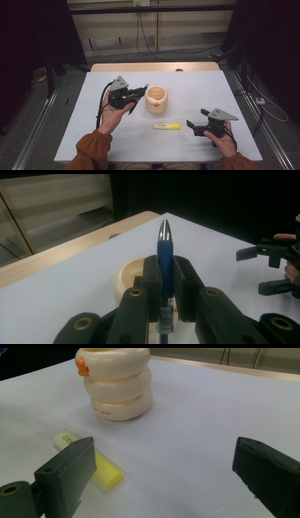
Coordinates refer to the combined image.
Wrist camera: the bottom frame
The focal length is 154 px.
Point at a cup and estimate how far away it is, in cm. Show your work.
Location: (118, 381)
Edge pixels: (83, 384), (150, 384)
Size in pixels = 150 - 83 = 67 px
Real size ≈ 9.2 cm
Depth = focal length × real size / size in pixels = 154 × 9.2 / 67 = 21.1 cm
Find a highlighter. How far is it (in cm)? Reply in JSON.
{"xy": [100, 470], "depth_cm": 15.4}
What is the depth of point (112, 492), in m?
0.150
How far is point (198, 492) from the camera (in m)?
0.143
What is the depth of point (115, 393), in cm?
20.2
